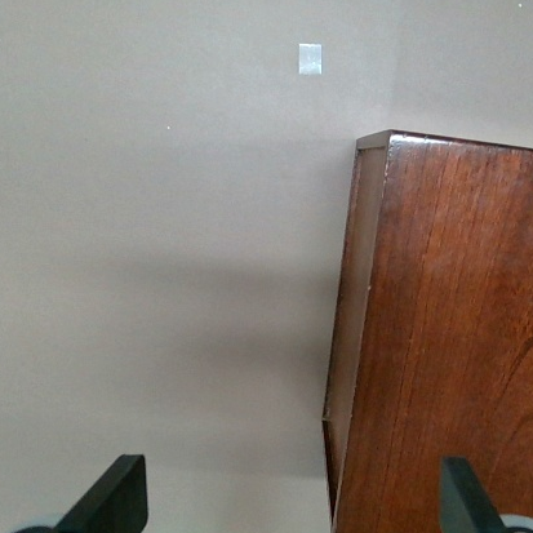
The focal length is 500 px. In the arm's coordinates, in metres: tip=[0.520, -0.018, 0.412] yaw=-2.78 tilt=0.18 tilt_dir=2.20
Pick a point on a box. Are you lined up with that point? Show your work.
Box: at (522, 352)
Where the gripper would land: (297, 239)
Offset right in the image ≈ 0.173 m
Offset up in the image ≈ -0.057 m
Image right, in the arm's axes = (cos(yaw), sin(yaw)) = (cos(-2.78), sin(-2.78)) = (-0.935, -0.354)
Image up, in the arm's axes = (-sin(yaw), cos(yaw)) = (0.354, -0.935)
Move = offset right · image right + offset up · image up = 0.173 · (-0.935, -0.354) + (-0.057) · (0.354, -0.935) = (-0.182, -0.008) m
Target = tip + move = (0.520, -0.018) + (-0.182, -0.008) = (0.338, -0.026) m
Distance to move = √((-0.182)² + (-0.008)²) = 0.182 m
Lined up (within 0.02 m)? 0.182 ≥ 0.02, so no
